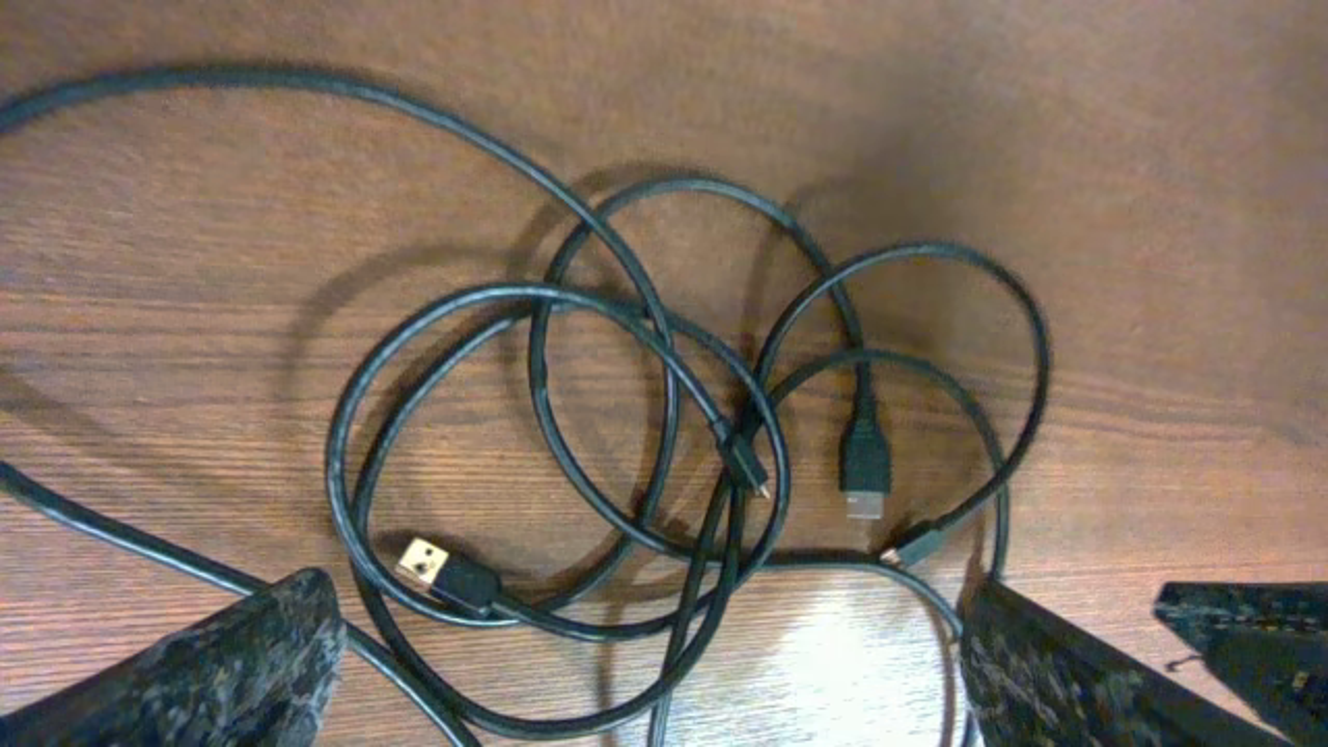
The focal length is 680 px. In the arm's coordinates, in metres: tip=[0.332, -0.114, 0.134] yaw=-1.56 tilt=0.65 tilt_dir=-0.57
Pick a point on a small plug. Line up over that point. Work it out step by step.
Small plug: pixel (459, 582)
Going straight down, the gripper lands at: (498, 501)
Offset right in the image ≈ -0.013 m
Offset up in the image ≈ -0.025 m
Image right, in the arm's axes = (cos(yaw), sin(yaw)) = (cos(-1.56), sin(-1.56)) = (0.011, -1.000)
Image up, in the arm's axes = (-sin(yaw), cos(yaw)) = (1.000, 0.011)
Move = offset right × image right + offset up × image up = -0.013 × (0.011, -1.000) + (-0.025) × (1.000, 0.011) = (-0.025, 0.013) m
New position = tip + move = (0.332, -0.114) + (-0.025, 0.013) = (0.307, -0.101) m
Length of the move = √((-0.025)² + 0.013²) = 0.028 m
Already lined up (within 0.02 m)? 0.028 ≥ 0.02, so no
